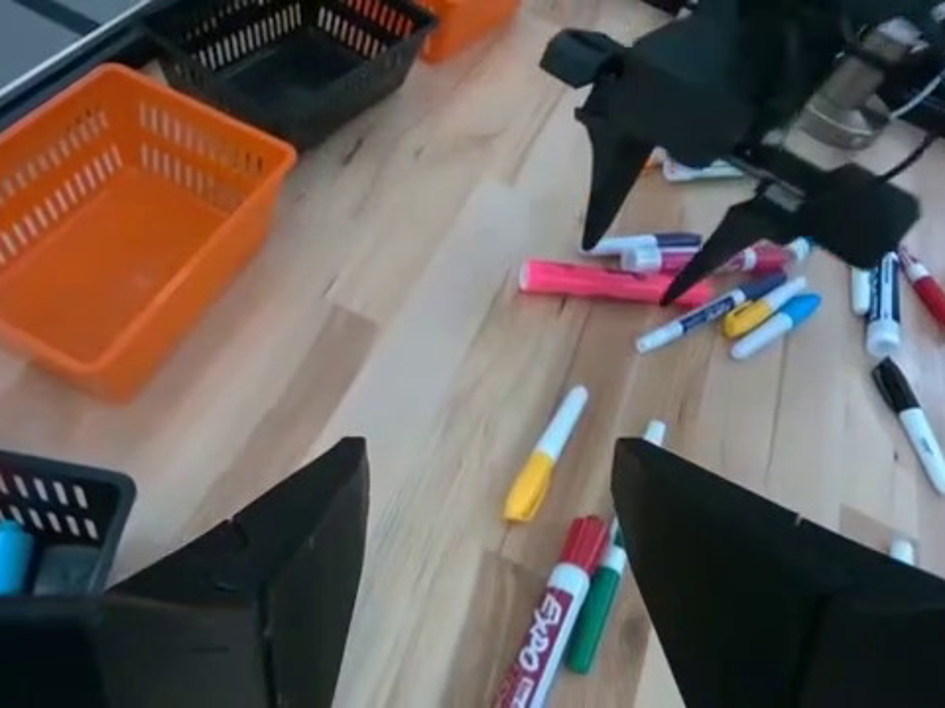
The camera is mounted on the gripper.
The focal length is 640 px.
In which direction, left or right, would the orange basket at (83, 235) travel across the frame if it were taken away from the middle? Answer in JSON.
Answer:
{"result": "left"}
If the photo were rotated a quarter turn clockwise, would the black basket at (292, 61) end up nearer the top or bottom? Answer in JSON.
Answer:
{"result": "top"}
